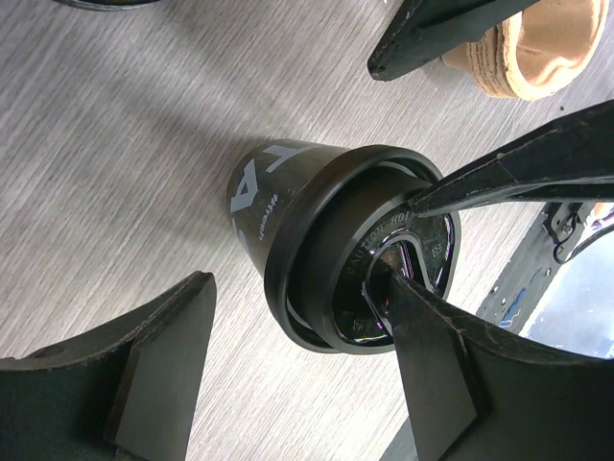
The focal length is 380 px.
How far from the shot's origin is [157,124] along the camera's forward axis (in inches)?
7.18

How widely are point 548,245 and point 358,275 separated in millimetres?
393

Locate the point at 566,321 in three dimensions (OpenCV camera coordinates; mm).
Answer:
(363, 125, 524)

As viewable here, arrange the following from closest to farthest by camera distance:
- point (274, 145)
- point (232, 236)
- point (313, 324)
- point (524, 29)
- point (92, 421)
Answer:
point (92, 421) < point (313, 324) < point (274, 145) < point (232, 236) < point (524, 29)

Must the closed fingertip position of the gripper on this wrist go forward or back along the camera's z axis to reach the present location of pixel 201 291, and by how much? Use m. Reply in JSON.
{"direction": "back", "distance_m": 0.022}

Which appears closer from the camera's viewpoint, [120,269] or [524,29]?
[120,269]

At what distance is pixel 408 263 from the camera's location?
144mm

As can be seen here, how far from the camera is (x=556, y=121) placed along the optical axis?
78 mm

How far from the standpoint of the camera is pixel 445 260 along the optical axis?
15.7 cm

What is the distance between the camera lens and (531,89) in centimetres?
21.8

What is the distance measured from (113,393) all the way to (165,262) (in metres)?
0.14

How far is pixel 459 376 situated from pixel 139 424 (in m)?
0.07

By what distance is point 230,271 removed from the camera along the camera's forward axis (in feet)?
0.75

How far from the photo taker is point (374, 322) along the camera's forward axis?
0.471 feet

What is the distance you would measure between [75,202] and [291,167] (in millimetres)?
105

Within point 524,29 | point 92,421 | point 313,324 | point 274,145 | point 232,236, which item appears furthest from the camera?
point 524,29

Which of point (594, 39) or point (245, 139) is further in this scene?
point (594, 39)

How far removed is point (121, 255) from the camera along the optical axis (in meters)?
0.19

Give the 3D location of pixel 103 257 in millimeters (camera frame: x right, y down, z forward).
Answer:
(-103, 13, 188)

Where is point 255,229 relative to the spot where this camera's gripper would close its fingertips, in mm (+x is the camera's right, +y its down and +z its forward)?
(-18, -20, 3)

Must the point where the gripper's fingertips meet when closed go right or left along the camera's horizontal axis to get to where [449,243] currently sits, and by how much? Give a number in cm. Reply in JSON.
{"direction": "right", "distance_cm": 6.1}

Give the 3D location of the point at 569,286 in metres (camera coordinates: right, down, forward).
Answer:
(0.345, 0.071, 0.492)

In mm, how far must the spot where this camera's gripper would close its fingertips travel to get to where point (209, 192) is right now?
86

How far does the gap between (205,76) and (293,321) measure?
0.13 meters

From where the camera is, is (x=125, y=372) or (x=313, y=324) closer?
(x=125, y=372)

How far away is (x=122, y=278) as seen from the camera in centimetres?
19.6

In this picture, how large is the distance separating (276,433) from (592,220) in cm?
43.3
